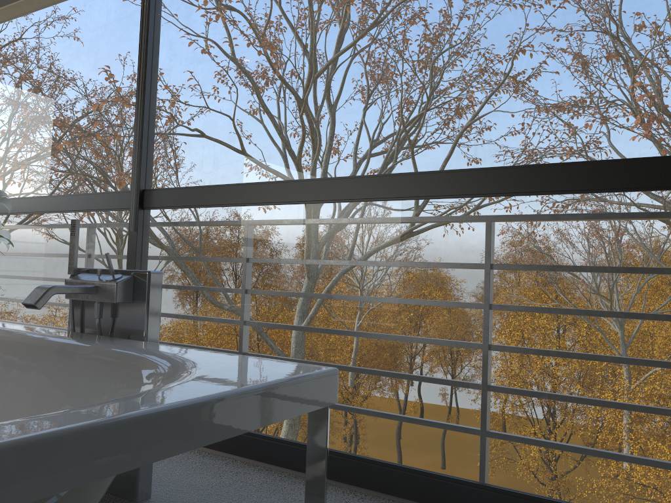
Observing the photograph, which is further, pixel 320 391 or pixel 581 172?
pixel 581 172

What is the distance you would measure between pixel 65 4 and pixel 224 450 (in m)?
4.44

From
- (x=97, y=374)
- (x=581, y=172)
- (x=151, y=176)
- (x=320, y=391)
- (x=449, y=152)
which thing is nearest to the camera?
(x=320, y=391)

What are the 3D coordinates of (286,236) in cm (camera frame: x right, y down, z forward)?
(-31, -6, 370)

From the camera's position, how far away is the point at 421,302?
4.78 metres

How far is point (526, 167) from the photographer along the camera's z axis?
1.77 m

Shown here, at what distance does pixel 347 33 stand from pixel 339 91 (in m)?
11.9

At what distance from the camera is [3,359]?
5.82 ft

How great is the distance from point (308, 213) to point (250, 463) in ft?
39.3

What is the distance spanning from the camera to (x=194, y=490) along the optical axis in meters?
1.91

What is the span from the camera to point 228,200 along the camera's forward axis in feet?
7.84

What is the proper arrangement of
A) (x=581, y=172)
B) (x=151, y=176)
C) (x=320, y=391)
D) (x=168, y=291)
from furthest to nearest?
(x=151, y=176)
(x=168, y=291)
(x=581, y=172)
(x=320, y=391)

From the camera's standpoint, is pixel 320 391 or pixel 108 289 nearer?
pixel 320 391

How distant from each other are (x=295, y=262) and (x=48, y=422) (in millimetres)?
4392

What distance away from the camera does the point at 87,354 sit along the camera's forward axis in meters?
1.61

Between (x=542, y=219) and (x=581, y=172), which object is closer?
(x=581, y=172)

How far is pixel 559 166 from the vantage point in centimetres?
172

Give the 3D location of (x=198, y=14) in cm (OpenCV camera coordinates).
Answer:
(-104, -175, 441)

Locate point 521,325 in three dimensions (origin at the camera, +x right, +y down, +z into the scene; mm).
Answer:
(16347, 7031, 50951)

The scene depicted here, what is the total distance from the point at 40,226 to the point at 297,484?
5734mm

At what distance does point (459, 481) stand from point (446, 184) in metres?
0.94

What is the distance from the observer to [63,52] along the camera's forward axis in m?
4.98

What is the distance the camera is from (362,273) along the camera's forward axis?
4238 cm
